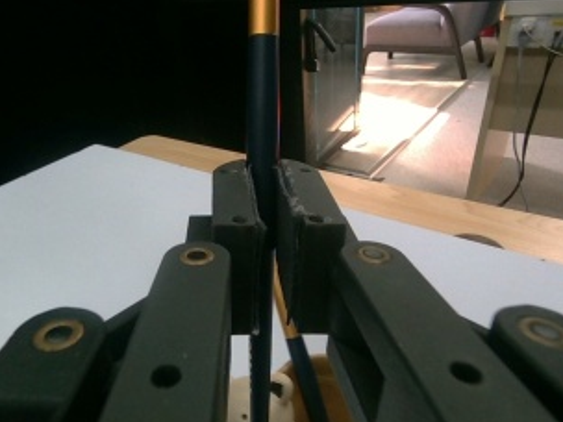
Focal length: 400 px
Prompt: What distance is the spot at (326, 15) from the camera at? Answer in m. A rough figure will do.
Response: 1.58 m

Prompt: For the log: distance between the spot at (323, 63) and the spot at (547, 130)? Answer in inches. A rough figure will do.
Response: 32 in

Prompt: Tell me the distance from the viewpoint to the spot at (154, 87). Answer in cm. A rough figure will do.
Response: 148 cm

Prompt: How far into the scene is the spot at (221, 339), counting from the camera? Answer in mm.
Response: 55 mm

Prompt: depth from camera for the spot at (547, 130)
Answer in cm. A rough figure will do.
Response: 132 cm

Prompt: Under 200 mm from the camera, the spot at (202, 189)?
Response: no

